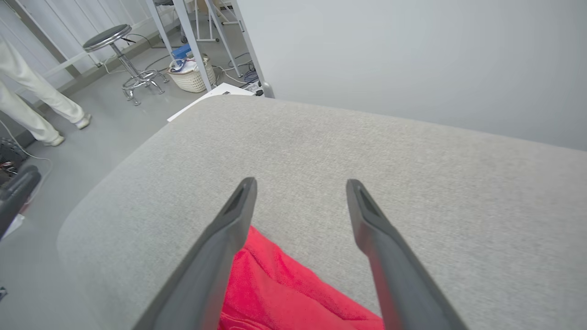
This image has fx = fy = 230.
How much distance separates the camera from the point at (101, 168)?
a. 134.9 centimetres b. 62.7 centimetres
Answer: a.
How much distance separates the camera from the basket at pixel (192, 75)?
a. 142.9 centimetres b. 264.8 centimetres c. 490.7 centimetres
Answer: a.
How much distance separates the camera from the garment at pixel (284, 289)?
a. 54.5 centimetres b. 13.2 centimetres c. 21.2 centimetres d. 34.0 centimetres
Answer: c.
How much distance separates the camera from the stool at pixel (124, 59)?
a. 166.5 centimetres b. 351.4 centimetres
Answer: a.
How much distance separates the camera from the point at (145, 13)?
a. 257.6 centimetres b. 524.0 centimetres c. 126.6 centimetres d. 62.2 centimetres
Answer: a.
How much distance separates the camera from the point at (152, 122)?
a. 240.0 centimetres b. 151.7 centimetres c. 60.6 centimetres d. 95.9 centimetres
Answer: b.
